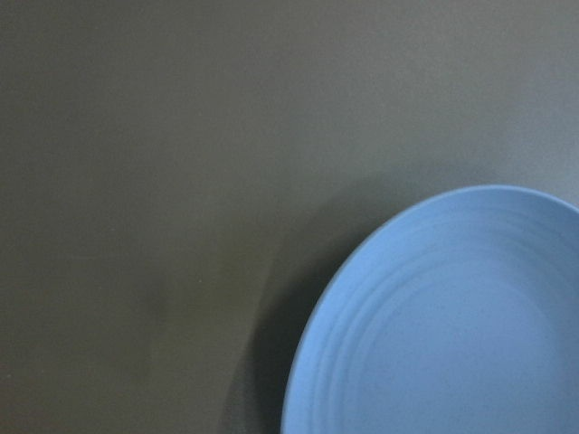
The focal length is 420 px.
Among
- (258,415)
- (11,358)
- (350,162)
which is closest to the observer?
(11,358)

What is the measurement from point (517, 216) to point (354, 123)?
0.100 meters

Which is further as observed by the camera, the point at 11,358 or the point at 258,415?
the point at 258,415

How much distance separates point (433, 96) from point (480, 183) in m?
0.056

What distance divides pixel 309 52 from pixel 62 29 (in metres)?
0.116

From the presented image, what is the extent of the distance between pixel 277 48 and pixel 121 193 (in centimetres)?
10.5

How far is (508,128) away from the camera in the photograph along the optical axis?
247 mm

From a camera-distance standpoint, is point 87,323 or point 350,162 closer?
point 87,323

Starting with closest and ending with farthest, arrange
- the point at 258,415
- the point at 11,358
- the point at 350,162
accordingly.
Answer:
the point at 11,358 → the point at 258,415 → the point at 350,162

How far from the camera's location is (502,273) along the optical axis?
0.233 metres

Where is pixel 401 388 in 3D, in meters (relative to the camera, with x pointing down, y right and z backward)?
(0.086, 0.056, -0.213)

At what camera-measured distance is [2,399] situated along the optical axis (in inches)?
6.66

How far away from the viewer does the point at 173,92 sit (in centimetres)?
19.8

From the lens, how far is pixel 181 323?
19.0 cm

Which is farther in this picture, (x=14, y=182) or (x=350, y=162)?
(x=350, y=162)

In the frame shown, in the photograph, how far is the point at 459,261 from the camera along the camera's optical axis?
0.737 ft

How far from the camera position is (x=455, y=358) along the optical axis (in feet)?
0.731

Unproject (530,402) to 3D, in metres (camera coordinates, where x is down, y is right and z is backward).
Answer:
(0.102, 0.134, -0.233)

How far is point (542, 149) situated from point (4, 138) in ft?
0.926

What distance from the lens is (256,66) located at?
8.24 inches

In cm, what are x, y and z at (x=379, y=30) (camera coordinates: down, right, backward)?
(-10.3, 4.9, -22.9)

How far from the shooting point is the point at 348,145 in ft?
0.718

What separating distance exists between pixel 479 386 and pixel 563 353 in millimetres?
60
